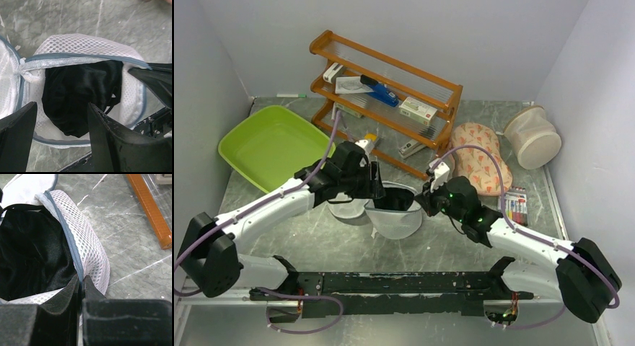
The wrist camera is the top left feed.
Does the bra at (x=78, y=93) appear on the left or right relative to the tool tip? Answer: Right
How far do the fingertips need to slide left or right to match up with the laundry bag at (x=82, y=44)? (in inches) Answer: 0.8 in right
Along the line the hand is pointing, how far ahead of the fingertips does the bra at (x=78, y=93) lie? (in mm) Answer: 44 mm
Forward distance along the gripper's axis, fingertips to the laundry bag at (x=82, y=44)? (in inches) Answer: 2.3 in
